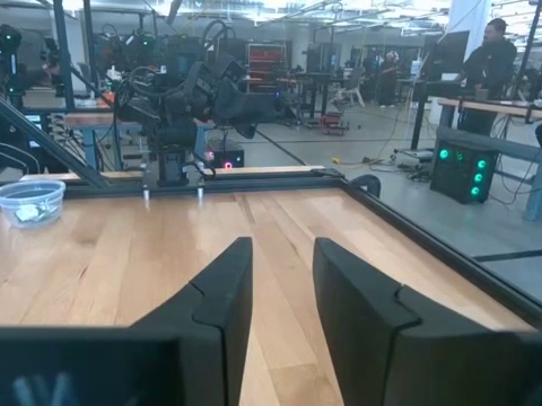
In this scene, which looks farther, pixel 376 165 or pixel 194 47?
pixel 376 165

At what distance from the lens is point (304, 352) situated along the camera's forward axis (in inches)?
13.56

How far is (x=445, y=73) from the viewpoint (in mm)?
3884

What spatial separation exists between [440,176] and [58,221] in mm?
3488

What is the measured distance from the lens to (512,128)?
11.075 ft

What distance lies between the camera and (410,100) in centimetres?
426.8

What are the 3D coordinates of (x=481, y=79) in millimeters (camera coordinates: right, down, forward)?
(1914, -1127, 3458)

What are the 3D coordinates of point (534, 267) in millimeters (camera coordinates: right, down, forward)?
(1558, 385, 2266)

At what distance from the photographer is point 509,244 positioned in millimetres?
2535

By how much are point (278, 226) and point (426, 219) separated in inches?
101.31

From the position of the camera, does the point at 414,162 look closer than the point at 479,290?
No

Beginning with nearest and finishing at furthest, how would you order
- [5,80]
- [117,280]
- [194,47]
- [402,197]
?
1. [117,280]
2. [194,47]
3. [5,80]
4. [402,197]

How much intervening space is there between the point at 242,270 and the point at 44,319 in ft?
1.24

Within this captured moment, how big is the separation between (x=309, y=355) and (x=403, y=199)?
3180mm

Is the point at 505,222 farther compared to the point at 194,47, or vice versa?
the point at 505,222

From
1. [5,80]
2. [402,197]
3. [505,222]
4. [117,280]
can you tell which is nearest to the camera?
[117,280]

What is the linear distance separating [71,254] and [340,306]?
50.4 cm

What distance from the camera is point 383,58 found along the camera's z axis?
4.74m

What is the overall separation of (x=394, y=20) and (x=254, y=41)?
174.5 centimetres

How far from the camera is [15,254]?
48.6 cm

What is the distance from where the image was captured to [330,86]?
482.2 centimetres

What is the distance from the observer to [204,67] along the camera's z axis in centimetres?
56.9

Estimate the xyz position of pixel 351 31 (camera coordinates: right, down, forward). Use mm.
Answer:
(1005, -2157, 4657)
